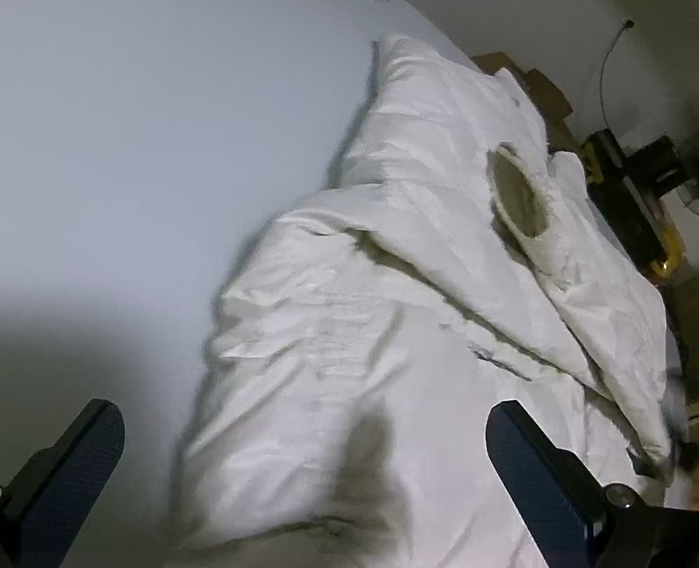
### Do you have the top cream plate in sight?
No

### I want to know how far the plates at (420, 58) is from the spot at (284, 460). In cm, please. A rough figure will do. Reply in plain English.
This photo doesn't show any plates.

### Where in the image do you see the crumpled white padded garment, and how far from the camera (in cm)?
(385, 339), 19 cm

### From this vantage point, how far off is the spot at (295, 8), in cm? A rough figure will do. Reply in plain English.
The depth is 36 cm.

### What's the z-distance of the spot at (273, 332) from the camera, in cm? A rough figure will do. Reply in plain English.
Looks like 17 cm.

